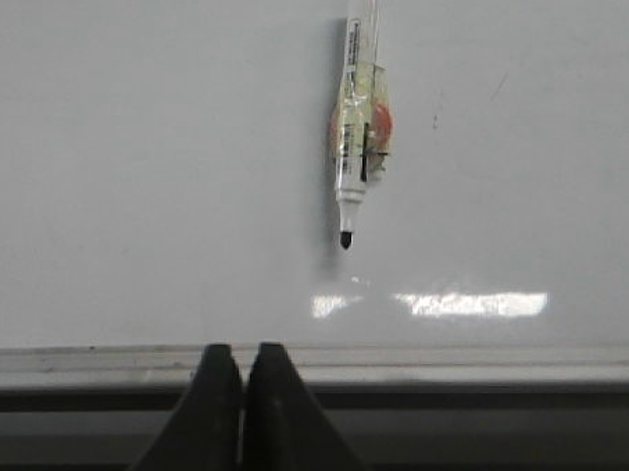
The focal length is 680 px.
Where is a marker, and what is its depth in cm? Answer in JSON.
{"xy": [361, 118], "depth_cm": 31.9}
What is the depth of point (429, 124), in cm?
34.0
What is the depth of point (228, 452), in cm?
8.2
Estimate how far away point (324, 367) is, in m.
0.316
